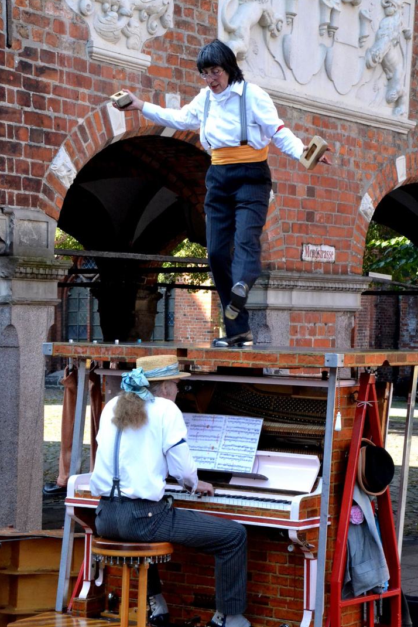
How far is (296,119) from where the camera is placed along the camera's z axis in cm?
1798

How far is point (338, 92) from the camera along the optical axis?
739 inches

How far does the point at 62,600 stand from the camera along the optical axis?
10.1 meters

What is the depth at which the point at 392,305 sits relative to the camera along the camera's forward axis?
160 ft

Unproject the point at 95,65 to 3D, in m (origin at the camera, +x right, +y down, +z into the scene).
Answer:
(-0.89, -1.96, 14.80)

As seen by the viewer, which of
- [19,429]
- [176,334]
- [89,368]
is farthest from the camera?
[176,334]

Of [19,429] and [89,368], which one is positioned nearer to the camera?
[89,368]

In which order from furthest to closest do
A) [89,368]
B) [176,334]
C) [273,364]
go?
[176,334]
[89,368]
[273,364]

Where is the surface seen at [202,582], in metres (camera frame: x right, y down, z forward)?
(-0.03, 1.49, 10.41)

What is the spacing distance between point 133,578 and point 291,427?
123 centimetres

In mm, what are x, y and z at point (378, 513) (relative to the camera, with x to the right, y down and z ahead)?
(877, 1031, 9703)

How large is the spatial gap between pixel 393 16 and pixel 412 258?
25.7 ft

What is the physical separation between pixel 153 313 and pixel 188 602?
16.0 m

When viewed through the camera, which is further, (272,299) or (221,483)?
(272,299)

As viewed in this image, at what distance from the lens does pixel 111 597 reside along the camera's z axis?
10390mm

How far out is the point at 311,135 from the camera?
722 inches

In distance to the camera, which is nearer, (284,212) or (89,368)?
(89,368)

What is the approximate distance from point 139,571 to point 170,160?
956 cm

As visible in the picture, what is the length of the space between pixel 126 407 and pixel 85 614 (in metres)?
1.77

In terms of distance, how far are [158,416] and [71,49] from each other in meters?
6.19

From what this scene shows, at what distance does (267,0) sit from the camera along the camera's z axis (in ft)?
56.1

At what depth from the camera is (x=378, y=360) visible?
351 inches

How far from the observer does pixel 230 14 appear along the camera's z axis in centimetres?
1675
